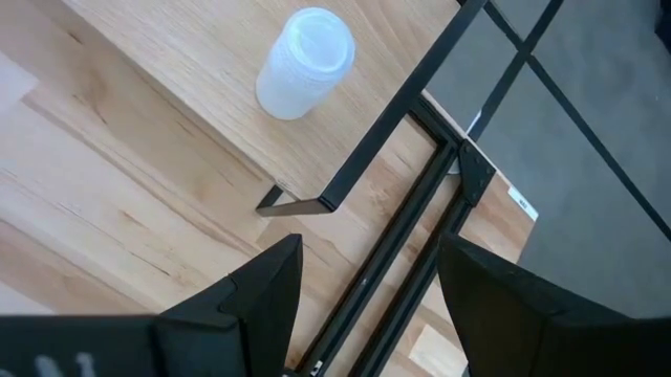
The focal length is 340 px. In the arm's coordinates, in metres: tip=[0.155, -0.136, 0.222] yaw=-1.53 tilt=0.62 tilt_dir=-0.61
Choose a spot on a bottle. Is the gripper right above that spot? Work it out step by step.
Bottle: pixel (310, 57)
Spot straight below the gripper: (250, 237)
Error right in the picture: about -0.011 m (as if seen from straight overhead; perspective puts the point's pixel right of the landing spot)
Error up in the picture: about 0.077 m
Picture right, in the arm's axes = (cos(yaw), sin(yaw)) = (cos(-1.53), sin(-1.53)) = (0.041, -0.999)
Picture up, in the arm's axes = (-sin(yaw), cos(yaw)) = (0.999, 0.041)
Move = error right * picture right + error up * picture up = -0.011 * (0.041, -0.999) + 0.077 * (0.999, 0.041) = (0.076, 0.014) m
New position = tip + move = (0.155, -0.136) + (0.076, 0.014) = (0.231, -0.122) m
Distance to move = sqrt(0.076^2 + 0.014^2) = 0.077 m
Lined up (within 0.02 m)? 0.077 >= 0.02, so no
